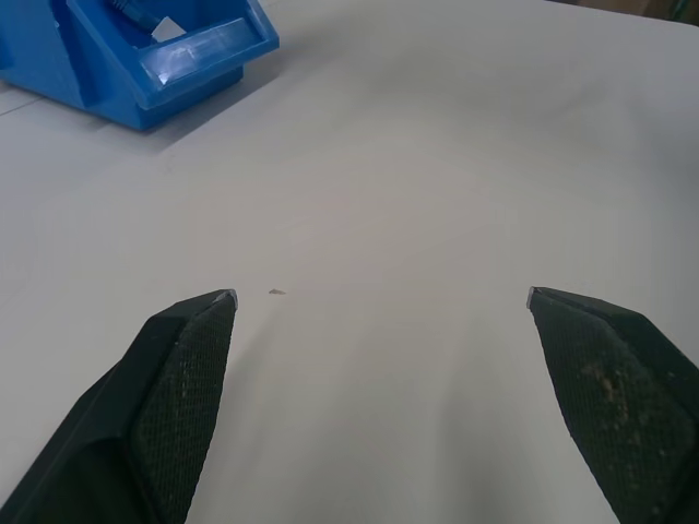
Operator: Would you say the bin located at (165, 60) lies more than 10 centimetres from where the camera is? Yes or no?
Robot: Yes.
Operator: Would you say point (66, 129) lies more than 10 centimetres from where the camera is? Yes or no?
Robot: Yes.
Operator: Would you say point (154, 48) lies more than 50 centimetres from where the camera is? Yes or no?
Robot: No.
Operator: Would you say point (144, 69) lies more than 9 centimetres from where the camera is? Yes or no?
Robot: Yes.
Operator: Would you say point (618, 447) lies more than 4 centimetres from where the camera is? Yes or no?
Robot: Yes.
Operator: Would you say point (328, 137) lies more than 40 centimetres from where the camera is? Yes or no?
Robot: No.
